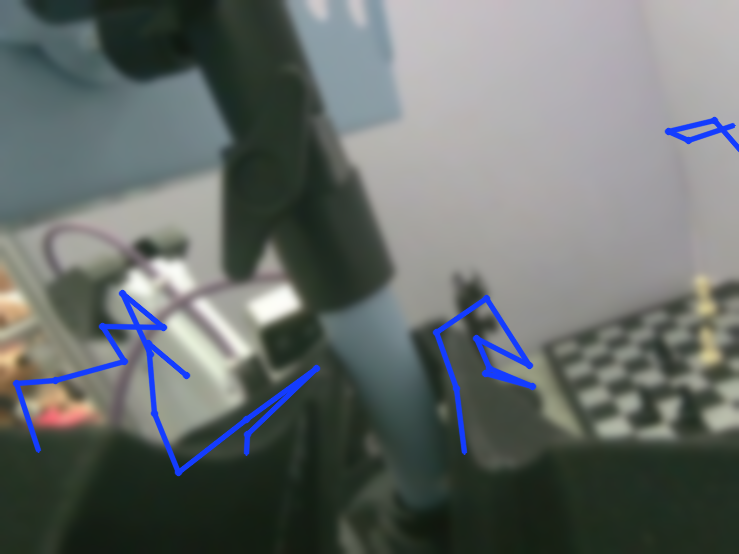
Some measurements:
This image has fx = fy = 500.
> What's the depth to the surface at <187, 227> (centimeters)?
79.3 centimetres.
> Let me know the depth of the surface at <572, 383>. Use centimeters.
62.8 centimetres.
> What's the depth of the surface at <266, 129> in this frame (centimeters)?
10.1 centimetres.
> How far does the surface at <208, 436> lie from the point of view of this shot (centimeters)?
7.1 centimetres.
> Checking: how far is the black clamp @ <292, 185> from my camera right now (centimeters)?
10.3 centimetres.
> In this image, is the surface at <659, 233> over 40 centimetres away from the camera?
Yes.
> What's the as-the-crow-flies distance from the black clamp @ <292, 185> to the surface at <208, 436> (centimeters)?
5.2 centimetres.
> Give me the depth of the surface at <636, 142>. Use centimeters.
78.0 centimetres.
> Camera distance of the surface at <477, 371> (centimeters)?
10.3 centimetres.
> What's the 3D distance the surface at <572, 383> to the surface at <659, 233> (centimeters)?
37.6 centimetres.
